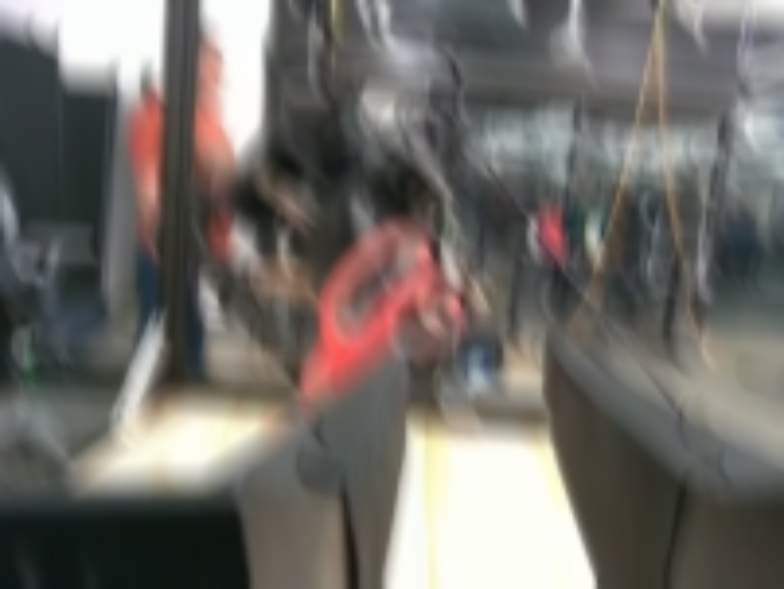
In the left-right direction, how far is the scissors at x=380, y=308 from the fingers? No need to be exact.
4 cm left
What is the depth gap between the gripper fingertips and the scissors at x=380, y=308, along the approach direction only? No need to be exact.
approx. 17 cm
